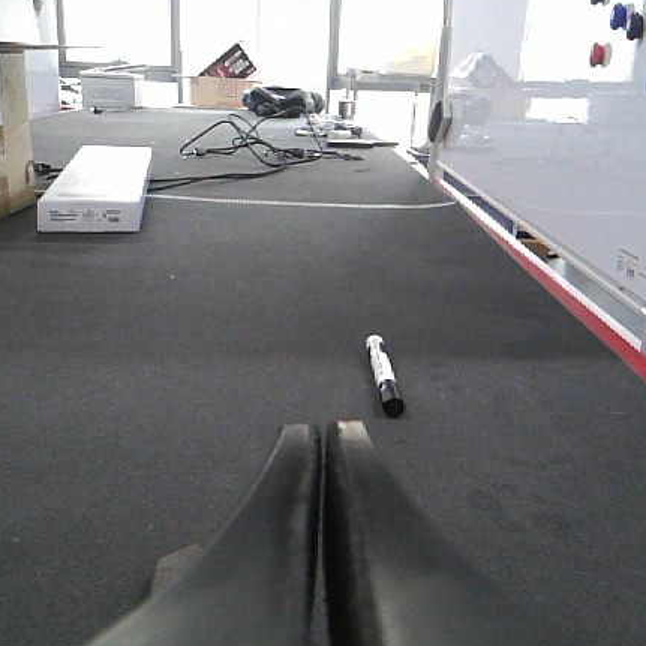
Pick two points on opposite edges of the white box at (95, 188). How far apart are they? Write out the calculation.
True span ≈ 13.8 cm
Edges: (50, 188), (144, 188)
Span in pixels = 144 − 50 = 94 px
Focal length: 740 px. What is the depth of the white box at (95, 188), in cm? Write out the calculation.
Depth = focal length × true span ÷ span in pixels = 740 × 13.8 ÷ 94 = 108.6 cm
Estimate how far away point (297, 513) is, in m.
0.089
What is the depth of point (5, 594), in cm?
37.5
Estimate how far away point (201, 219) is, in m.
1.198
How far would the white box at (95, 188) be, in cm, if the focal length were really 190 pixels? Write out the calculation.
Depth = focal length × true span ÷ span in pixels = 190 × 13.8 ÷ 94 = 27.9 cm
